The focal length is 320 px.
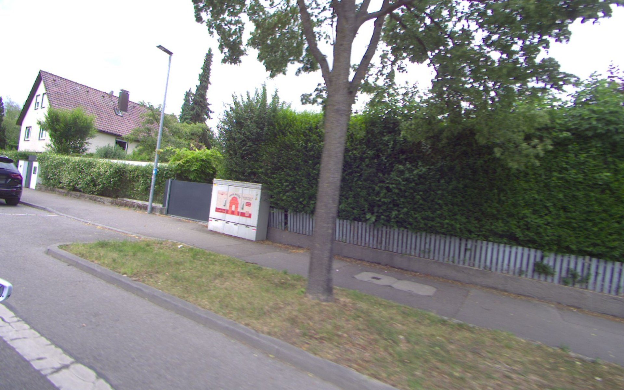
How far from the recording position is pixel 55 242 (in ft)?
21.8

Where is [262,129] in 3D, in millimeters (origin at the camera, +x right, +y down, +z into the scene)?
(-1564, -2180, 9745)

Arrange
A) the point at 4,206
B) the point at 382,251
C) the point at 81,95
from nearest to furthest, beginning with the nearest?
the point at 382,251, the point at 4,206, the point at 81,95

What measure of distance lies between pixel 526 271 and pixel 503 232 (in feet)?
2.78

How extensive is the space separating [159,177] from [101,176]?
10.4 feet

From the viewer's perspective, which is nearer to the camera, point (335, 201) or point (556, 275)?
point (335, 201)

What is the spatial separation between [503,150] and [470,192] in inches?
43.5

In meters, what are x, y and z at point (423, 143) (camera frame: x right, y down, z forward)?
(2.53, -1.33, 7.34)

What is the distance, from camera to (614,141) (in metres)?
5.73

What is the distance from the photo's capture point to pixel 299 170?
889 centimetres

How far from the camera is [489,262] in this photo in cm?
682

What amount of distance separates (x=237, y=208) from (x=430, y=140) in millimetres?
5716

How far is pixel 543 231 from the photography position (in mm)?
6248

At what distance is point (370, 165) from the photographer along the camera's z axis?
807cm

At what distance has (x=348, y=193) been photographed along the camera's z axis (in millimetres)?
8318

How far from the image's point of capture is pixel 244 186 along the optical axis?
9586mm

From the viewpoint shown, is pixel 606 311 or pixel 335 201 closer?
pixel 335 201

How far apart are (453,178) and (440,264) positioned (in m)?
1.88

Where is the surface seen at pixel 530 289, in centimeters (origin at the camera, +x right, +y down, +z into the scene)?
(431, 163, 636)

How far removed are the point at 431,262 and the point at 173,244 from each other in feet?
19.6

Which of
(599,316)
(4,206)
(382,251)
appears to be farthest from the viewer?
(4,206)

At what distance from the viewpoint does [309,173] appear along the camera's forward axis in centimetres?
867

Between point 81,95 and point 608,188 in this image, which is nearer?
point 608,188
